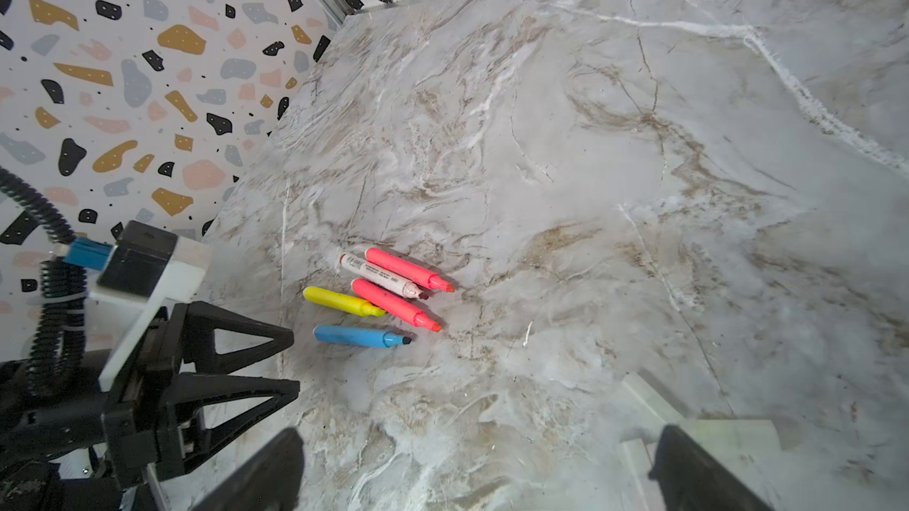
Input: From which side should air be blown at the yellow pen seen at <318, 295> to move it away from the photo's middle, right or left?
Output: right
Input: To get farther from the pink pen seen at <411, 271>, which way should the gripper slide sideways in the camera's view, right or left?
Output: right
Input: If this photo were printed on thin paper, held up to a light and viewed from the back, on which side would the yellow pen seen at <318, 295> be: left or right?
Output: right
